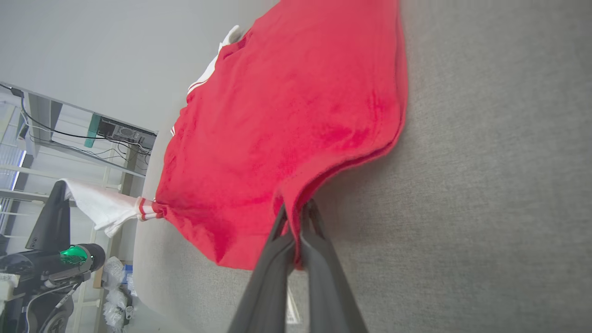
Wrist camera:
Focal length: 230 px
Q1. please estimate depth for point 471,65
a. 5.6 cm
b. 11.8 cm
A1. b

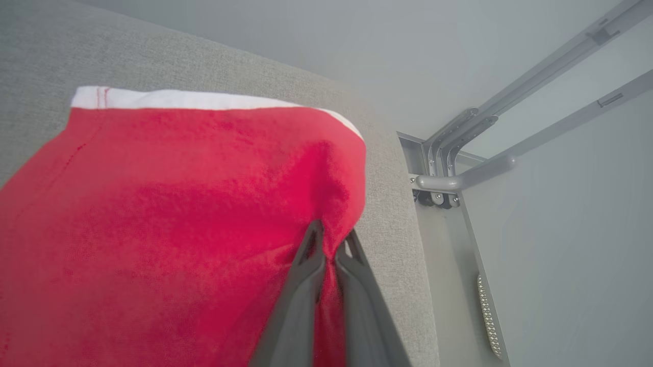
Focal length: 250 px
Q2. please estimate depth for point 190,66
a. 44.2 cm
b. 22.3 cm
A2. b

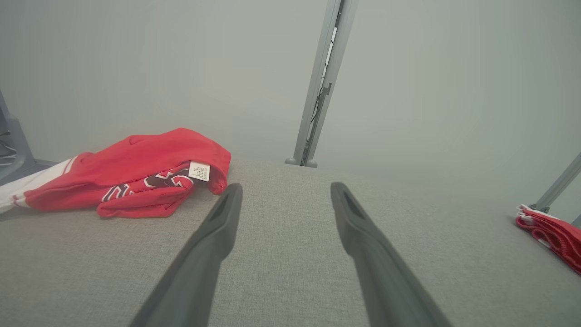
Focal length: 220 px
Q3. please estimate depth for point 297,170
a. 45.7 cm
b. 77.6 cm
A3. a

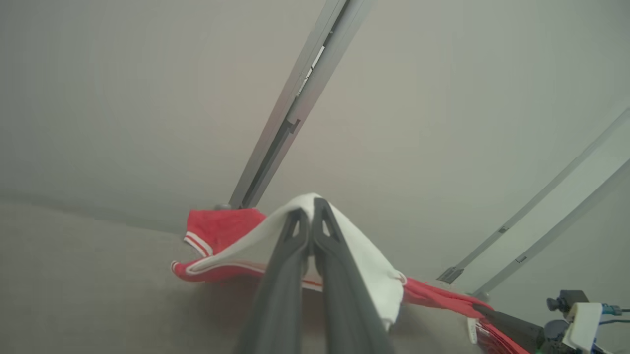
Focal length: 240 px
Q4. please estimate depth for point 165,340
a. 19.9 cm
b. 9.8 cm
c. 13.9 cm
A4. a

